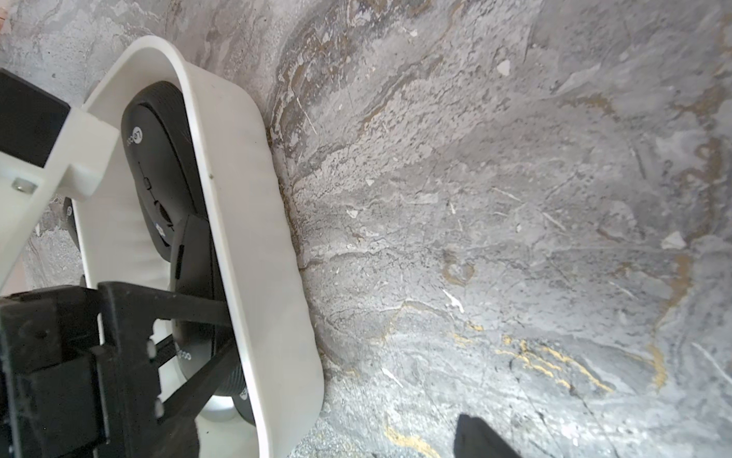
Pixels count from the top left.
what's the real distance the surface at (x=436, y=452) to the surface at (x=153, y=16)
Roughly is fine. Approx. 14 in.
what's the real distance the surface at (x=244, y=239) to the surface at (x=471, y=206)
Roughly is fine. Approx. 4 in.
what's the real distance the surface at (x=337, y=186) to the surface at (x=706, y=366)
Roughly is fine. Approx. 7 in.
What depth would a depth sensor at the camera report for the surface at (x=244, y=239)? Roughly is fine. Approx. 7 in.
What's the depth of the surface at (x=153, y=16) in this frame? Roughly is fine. Approx. 11 in.
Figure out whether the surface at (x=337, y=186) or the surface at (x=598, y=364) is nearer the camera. The surface at (x=598, y=364).
